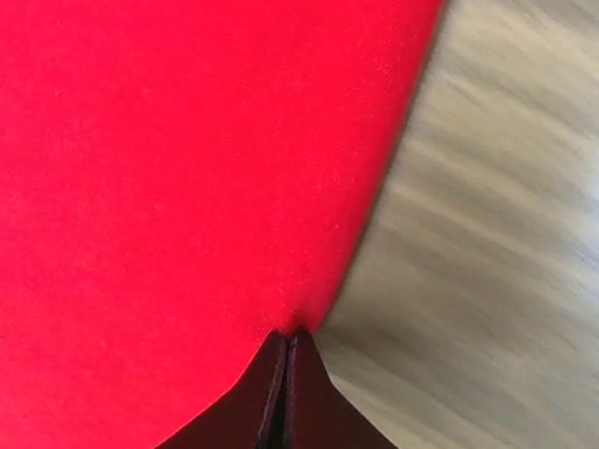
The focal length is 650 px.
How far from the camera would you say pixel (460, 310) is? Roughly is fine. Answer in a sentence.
The camera is separated from pixel (460, 310) by 13 cm.
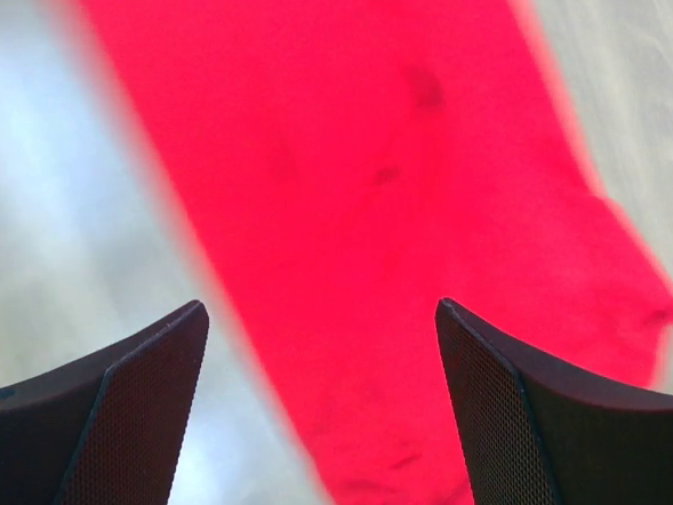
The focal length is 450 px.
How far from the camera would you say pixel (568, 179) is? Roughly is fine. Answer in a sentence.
The camera is separated from pixel (568, 179) by 31 cm.
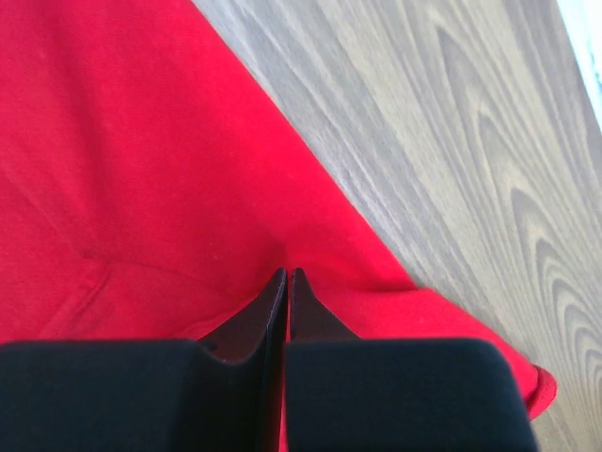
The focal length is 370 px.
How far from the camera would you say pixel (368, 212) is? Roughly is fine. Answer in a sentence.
The camera is separated from pixel (368, 212) by 17 cm.
